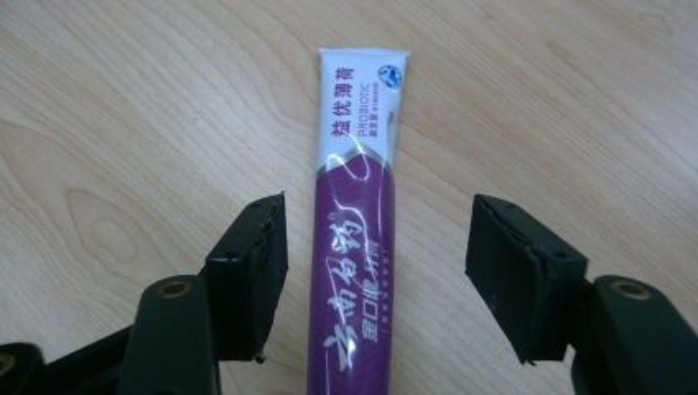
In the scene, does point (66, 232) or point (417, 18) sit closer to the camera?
point (66, 232)

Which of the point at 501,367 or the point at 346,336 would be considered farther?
the point at 501,367

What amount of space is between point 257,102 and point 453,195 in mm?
106

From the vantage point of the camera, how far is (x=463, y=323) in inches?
6.04

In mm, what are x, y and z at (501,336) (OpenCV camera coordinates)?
(66, 60, 153)

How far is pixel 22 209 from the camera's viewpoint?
15.6 cm

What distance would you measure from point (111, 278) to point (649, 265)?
0.791 ft

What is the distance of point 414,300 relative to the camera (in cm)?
15.5

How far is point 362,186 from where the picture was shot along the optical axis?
14.6 centimetres

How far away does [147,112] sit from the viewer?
0.566 feet

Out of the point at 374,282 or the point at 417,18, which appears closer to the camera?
the point at 374,282

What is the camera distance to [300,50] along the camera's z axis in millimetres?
188

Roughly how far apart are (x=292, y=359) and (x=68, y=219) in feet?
0.378

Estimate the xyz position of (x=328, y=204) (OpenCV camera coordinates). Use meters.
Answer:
(-0.008, 0.003, 0.145)

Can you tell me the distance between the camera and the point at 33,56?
17.8 cm

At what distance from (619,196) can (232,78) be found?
201 mm

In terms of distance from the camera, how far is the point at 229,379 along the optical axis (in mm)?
143

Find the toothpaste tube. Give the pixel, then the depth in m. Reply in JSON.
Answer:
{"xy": [358, 247], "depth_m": 0.138}
